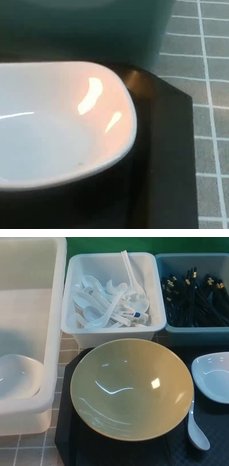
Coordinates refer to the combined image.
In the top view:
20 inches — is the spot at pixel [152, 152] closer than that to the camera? yes
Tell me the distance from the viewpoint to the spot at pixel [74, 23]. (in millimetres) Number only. 393
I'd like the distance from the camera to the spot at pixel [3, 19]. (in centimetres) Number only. 39.8
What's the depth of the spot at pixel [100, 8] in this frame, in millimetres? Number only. 378
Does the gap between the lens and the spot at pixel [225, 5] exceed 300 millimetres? yes
